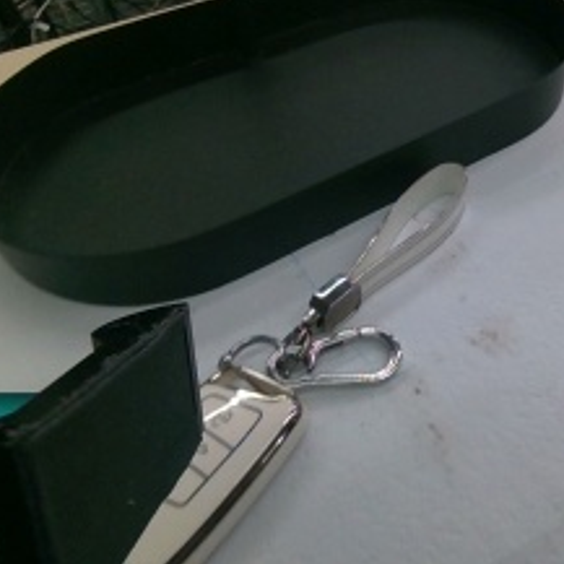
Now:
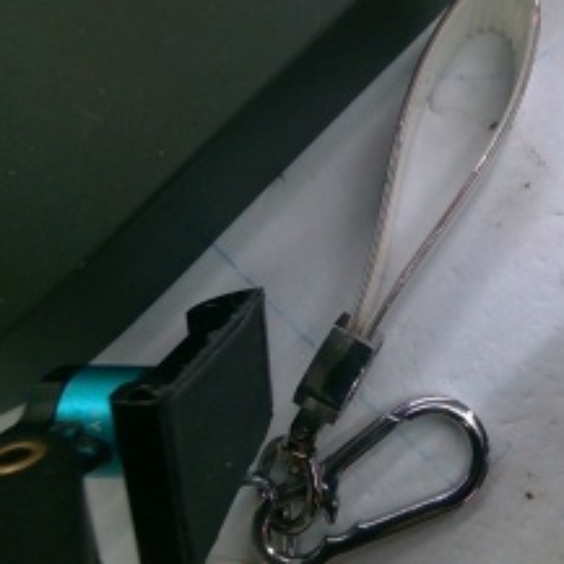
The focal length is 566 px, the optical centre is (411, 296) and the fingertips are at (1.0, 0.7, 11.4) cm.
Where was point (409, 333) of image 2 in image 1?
[376, 307]
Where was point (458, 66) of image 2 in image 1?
[431, 205]
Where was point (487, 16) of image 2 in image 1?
[450, 188]
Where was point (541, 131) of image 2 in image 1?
[467, 236]
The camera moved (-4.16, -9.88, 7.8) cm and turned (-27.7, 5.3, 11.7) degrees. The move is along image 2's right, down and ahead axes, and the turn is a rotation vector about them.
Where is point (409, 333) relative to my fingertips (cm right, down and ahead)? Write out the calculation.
In image 1: (376, 307)
Lens distortion: small
Corrected for the turn = (376, 307) rotated by (27.7, -5.3, -11.7) degrees = (288, 27)
Parallax in y = 27 − 333 = -306 px
Pixels from centre = 27 − 296 = -269 px
Depth = (focal length × move down − pixels from centre × move ahead) ÷ parallax = (566 × (-9.88) − (-269) × 7.8) ÷ (-306) = (-5592.08 − (-2098.2)) ÷ (-306) = -3493.88 ÷ (-306) = 11.4 cm
Right of the camera = (x − centre x) × depth ÷ focal length = (409 − 411) × 11.4 ÷ 566 = 0.0 cm
Down from the camera = (y − centre y) × depth ÷ focal length = (333 − 296) × 11.4 ÷ 566 = 0.7 cm
From the fingertips = (right, down, depth) − fingertips = (0.0, 0.7, 11.4) − (1.0, 0.7, 11.4) = (-1.0, 0.0, 0.0) cm
Between the fingers? yes
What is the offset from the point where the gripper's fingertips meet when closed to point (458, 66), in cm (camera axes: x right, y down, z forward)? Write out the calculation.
In image 1: (431, 205)
Lens distortion: small
Corrected for the turn = (431, 205) rotated by (27.7, -5.3, -11.7) degrees = (320, -123)
Parallax in y = -123 − 66 = -189 px
Pixels from centre = -123 − 296 = -419 px
Depth = (focal length × move down − pixels from centre × move ahead) ÷ parallax = (566 × (-9.88) − (-419) × 7.8) ÷ (-189) = (-5592.08 − (-3268.2)) ÷ (-189) = -2323.88 ÷ (-189) = 12.3 cm
Right of the camera = (x − centre x) × depth ÷ focal length = (458 − 411) × 12.3 ÷ 566 = 1.0 cm
Down from the camera = (y − centre y) × depth ÷ focal length = (66 − 296) × 12.3 ÷ 566 = -5.0 cm
From the fingertips = (right, down, depth) − fingertips = (1.0, -5.0, 12.3) − (1.0, 0.7, 11.4) = (0.0, -5.7, 0.9) cm
Between the fingers? no
